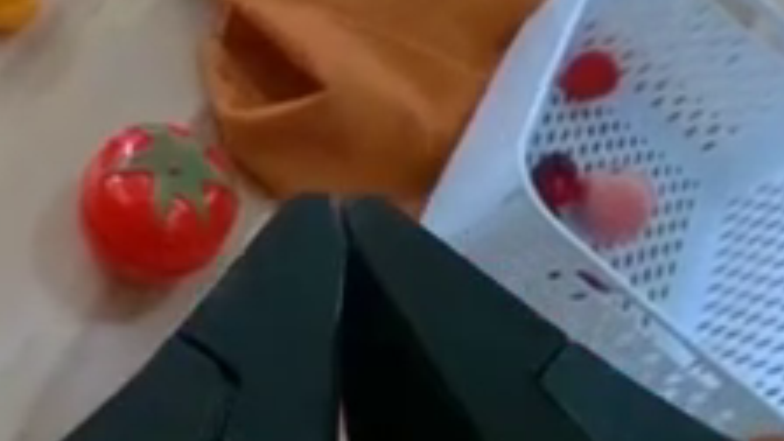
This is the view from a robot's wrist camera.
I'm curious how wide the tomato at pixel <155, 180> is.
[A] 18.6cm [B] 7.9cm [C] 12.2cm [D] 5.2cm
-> D
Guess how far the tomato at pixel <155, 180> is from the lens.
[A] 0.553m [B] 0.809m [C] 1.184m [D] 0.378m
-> D
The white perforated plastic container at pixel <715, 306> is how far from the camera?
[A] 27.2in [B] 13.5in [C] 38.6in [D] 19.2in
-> D
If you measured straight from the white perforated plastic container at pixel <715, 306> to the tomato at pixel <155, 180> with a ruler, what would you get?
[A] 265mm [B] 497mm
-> A
